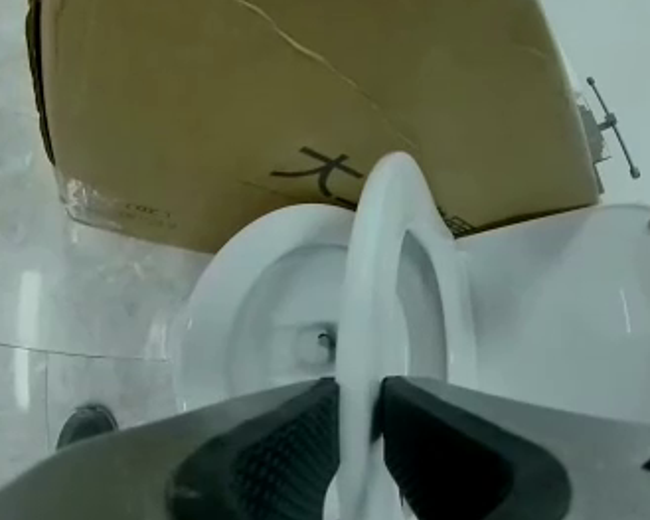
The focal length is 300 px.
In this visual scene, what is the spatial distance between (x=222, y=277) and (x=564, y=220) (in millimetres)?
443

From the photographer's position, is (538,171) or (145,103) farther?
(538,171)

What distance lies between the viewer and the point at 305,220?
0.29 metres

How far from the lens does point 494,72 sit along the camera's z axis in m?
0.15

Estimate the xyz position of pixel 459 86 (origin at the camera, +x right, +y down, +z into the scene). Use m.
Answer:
(0.089, -0.117, 0.169)

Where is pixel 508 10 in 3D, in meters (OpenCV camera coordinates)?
(0.093, -0.130, 0.108)

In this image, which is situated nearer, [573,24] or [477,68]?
[477,68]

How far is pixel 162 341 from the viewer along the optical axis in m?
0.55

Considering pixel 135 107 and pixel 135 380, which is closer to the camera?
pixel 135 107

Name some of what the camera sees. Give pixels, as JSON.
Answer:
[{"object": "toilet seat", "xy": [394, 258]}, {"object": "bowl", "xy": [253, 317]}]

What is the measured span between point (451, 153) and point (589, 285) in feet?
0.96

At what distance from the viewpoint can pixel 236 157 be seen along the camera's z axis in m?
0.28

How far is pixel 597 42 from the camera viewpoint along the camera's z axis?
1.535 ft

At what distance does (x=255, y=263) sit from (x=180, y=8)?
20.3 centimetres

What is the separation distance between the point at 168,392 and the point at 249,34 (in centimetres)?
62.1

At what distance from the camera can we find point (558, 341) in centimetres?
34.9

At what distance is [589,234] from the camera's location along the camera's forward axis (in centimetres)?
32.1

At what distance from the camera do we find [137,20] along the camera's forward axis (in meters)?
0.13
